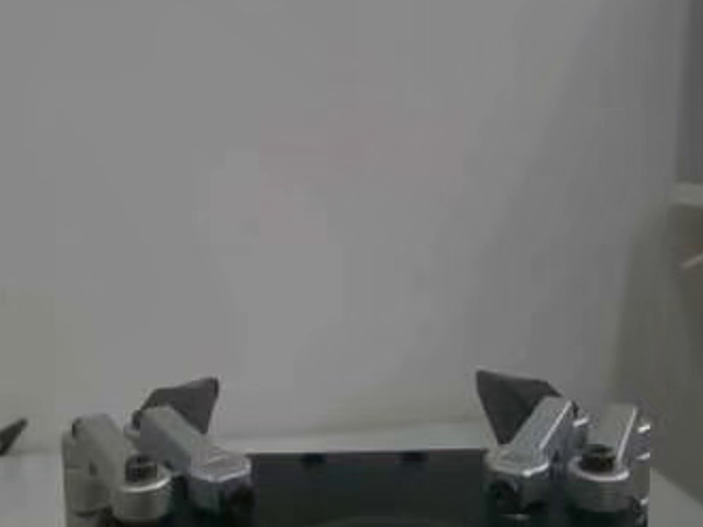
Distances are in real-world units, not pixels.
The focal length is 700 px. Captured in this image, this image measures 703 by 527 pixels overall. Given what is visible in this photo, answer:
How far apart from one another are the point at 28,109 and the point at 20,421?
0.26m

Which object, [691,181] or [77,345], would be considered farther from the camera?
[691,181]

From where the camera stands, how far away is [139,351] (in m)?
0.60

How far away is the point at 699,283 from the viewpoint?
2.400 ft

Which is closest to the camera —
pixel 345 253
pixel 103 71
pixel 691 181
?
pixel 103 71

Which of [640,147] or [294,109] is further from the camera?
[640,147]

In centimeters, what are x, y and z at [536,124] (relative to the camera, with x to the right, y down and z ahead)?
(17.5, -13.3, 66.6)

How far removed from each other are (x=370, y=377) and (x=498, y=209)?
198mm

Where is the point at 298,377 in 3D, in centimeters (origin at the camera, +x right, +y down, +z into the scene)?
(-4.8, 10.2, 63.5)

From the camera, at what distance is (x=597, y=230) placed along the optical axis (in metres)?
0.69

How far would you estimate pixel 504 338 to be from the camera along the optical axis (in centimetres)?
68.2

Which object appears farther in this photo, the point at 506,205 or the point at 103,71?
the point at 506,205

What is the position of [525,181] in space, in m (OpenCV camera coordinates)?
(0.166, -0.079, 0.671)

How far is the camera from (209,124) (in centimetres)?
58.5

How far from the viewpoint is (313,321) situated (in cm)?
63.4

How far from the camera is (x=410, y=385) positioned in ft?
2.17

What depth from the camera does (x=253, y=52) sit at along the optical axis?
1.915 feet

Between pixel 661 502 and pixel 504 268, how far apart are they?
0.801ft

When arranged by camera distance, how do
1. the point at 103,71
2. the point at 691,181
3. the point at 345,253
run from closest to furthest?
the point at 103,71
the point at 345,253
the point at 691,181

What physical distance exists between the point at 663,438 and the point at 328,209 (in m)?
0.44

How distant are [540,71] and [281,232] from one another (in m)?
0.29

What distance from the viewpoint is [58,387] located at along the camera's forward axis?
58.5 centimetres

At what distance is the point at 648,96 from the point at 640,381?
28.8cm
